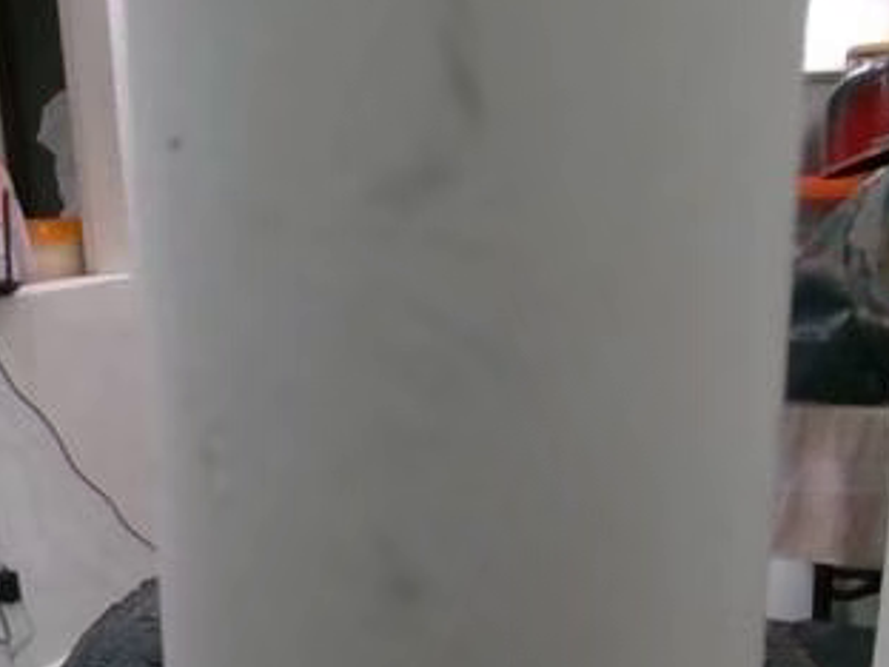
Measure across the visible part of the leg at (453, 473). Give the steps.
Real size: about 3.3 cm
Opposite edges: (163, 473), (773, 473)
Size in pixels = 773 - 163 = 610 px
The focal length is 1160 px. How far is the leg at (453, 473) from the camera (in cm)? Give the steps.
Depth = focal length * real size / size in pixels = 1160 * 3.3 / 610 = 6.3 cm
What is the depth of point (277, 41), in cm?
5.8
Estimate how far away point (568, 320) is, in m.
0.060
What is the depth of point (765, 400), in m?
0.064
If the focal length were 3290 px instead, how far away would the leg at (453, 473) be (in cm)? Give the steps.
Depth = focal length * real size / size in pixels = 3290 * 3.3 / 610 = 17.8 cm
